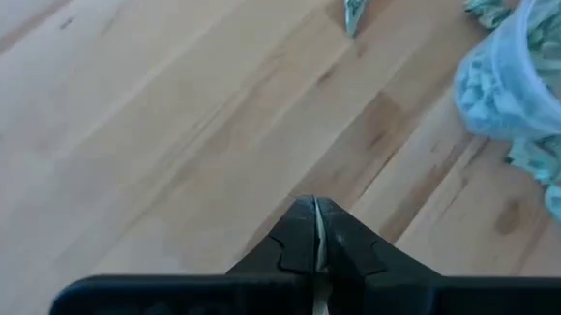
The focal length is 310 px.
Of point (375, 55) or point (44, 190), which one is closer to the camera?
point (44, 190)

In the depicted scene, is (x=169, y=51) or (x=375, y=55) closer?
(x=169, y=51)

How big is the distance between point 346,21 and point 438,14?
9.1 cm

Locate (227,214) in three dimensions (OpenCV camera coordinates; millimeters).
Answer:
(-39, 43, 233)

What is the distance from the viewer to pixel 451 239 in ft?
0.81

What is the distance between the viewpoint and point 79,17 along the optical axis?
0.806 feet

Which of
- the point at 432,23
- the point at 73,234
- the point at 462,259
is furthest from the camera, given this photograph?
the point at 432,23

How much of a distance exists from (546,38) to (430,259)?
22.3 cm

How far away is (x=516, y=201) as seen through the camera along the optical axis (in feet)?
0.85

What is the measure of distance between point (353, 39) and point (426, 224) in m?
0.17

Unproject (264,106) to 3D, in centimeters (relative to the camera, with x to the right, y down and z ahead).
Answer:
(-1.2, -4.0, 25.1)

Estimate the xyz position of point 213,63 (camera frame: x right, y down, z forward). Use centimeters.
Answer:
(-5.4, -7.5, 25.2)

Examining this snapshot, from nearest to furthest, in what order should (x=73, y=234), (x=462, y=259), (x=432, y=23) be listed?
(x=73, y=234), (x=462, y=259), (x=432, y=23)

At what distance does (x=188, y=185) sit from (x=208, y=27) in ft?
0.42

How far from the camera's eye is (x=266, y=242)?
73 millimetres

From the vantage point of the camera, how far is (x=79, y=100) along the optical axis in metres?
0.23

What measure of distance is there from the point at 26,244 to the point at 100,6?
0.18 m

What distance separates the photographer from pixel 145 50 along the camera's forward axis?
247 mm

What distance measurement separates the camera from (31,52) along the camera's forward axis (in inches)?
9.33

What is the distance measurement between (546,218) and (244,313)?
32.6cm

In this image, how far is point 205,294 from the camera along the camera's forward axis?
0.117 feet

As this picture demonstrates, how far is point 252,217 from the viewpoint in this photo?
235 mm

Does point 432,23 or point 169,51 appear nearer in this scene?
point 169,51
